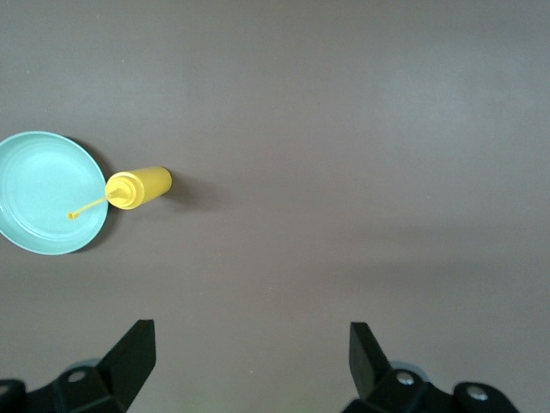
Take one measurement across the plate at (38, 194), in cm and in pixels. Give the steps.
Physical size ~ 19.6 cm
Edge pixels: (53, 133), (53, 254)
Apparent size = 254 - 133 = 121 px
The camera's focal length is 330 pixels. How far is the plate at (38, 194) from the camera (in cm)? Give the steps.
Distance = focal length * physical size / apparent size = 330 * 19.6 / 121 = 53.5 cm
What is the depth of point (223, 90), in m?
0.527
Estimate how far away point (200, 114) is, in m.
0.533
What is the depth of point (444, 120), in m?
0.543
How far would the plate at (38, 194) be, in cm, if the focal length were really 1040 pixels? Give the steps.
Distance = focal length * physical size / apparent size = 1040 * 19.6 / 121 = 168.5 cm
